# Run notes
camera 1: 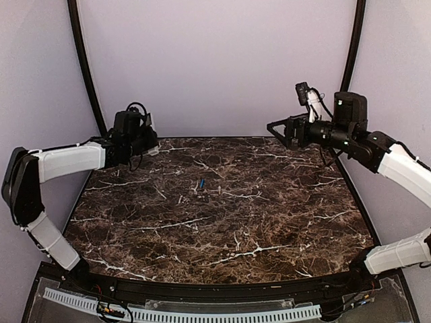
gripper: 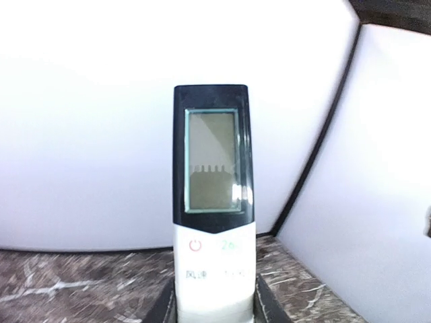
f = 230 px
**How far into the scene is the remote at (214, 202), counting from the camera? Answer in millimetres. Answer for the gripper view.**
79

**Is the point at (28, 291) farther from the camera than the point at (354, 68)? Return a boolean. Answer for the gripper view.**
false

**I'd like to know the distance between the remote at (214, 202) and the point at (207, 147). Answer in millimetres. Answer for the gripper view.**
19

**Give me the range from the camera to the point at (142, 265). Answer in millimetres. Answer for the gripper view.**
517

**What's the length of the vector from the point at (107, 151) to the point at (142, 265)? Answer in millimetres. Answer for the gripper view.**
292

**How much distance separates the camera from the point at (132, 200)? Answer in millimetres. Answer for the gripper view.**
509

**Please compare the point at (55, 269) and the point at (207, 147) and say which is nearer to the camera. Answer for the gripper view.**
point at (207, 147)

